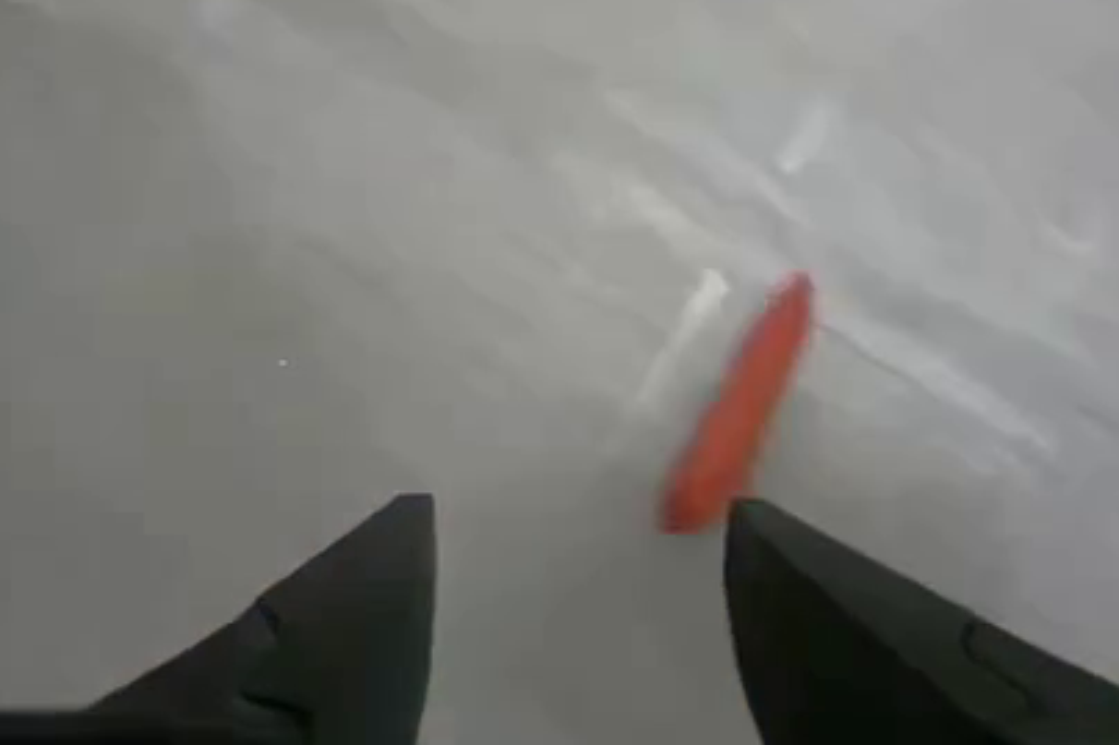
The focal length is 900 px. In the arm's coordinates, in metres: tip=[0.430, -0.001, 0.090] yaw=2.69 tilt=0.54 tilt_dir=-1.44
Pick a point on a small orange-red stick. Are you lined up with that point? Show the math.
Small orange-red stick: pixel (740, 402)
Going straight down, the gripper lands at: (678, 492)
Offset right in the picture ~ 0.014 m
Offset up in the picture ~ 0.020 m
Picture right, in the arm's axes = (cos(yaw), sin(yaw)) = (cos(2.69), sin(2.69)) = (-0.900, 0.436)
Picture up, in the arm's axes = (-sin(yaw), cos(yaw)) = (-0.436, -0.900)
Move = offset right * picture right + offset up * picture up = 0.014 * (-0.900, 0.436) + 0.020 * (-0.436, -0.900) = (-0.021, -0.012) m
Goal = tip + move = (0.430, -0.001) + (-0.021, -0.012) = (0.409, -0.013) m
Length of the move = sqrt((-0.021)**2 + (-0.012)**2) = 0.024 m
Lined up (within 0.02 m)? 0.024 >= 0.02, so no
